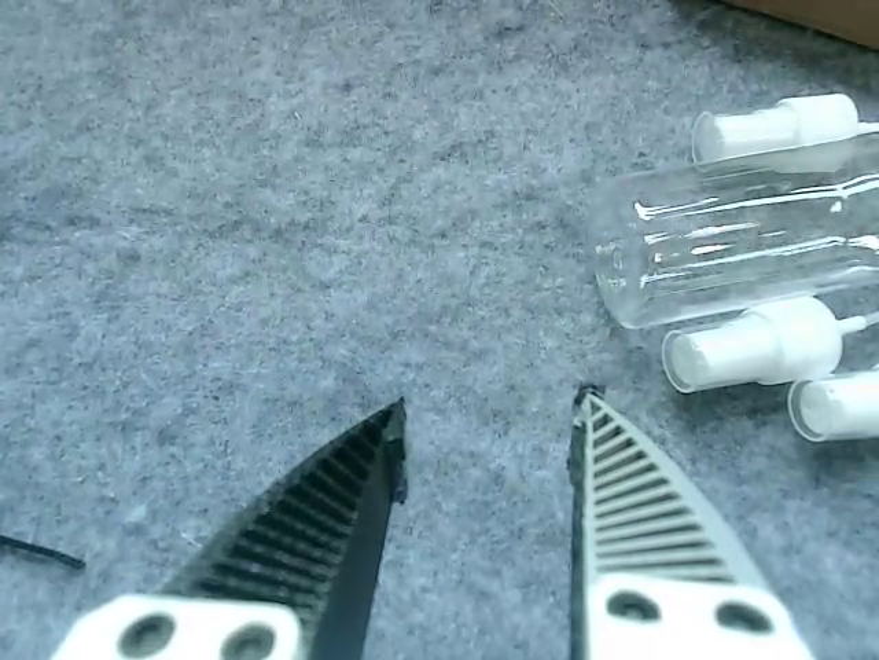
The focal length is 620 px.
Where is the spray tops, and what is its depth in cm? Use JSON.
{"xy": [747, 345], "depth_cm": 16.4}
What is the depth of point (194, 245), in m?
0.19
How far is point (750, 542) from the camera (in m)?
0.17
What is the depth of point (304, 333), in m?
0.19
